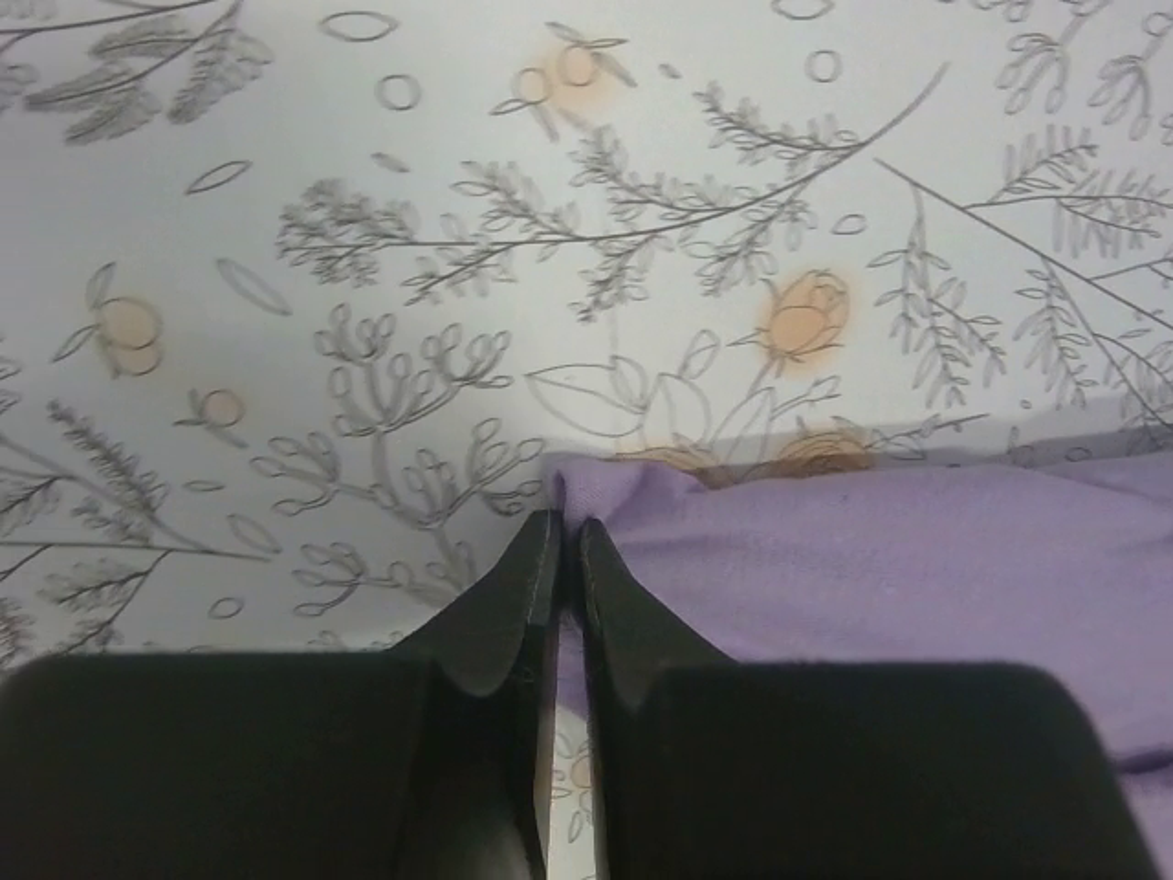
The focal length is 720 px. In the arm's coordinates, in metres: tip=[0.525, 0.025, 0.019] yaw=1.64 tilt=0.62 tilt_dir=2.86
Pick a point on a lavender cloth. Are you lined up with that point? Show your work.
Lavender cloth: pixel (986, 560)
Going straight down, the gripper lands at: (565, 533)
Gap right in the picture ~ 0.107 m
Gap up in the picture ~ -0.017 m
Picture right, in the arm's axes = (cos(yaw), sin(yaw)) = (cos(1.64), sin(1.64)) = (-0.069, 0.998)
Picture up, in the arm's axes = (-sin(yaw), cos(yaw)) = (-0.998, -0.069)
Move = gap right * picture right + gap up * picture up = 0.107 * (-0.069, 0.998) + (-0.017) * (-0.998, -0.069) = (0.010, 0.108) m
New position = tip + move = (0.525, 0.025) + (0.010, 0.108) = (0.535, 0.133) m
Length of the move = sqrt(0.010**2 + 0.108**2) = 0.108 m
Lined up (within 0.02 m)? 0.108 >= 0.02, so no
